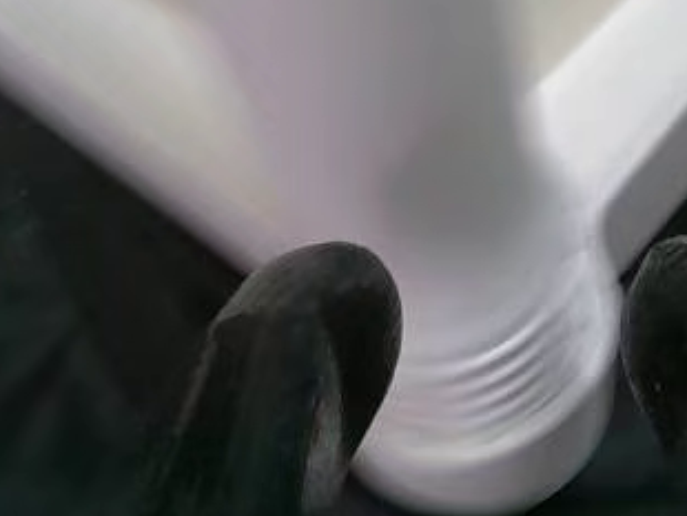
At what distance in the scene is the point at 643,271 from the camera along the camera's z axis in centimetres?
9.3

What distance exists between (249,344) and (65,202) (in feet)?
0.55

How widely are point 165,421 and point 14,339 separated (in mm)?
155

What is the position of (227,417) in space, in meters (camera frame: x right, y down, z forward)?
(-0.008, 0.011, 0.066)

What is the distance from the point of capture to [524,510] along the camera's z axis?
0.15 metres

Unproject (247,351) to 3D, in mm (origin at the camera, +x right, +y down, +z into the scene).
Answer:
(-8, 7, 73)

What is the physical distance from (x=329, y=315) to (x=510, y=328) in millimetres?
56

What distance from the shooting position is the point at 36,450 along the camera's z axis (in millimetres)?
196

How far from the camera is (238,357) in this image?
7.3 centimetres

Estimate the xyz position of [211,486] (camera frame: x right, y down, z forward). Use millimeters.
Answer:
(-9, 15, 62)

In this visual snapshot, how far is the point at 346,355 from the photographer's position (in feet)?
0.27

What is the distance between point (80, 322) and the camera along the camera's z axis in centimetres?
20.7

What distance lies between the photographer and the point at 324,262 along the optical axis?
91 millimetres

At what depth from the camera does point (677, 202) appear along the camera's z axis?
0.577ft

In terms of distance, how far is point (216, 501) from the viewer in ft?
0.20
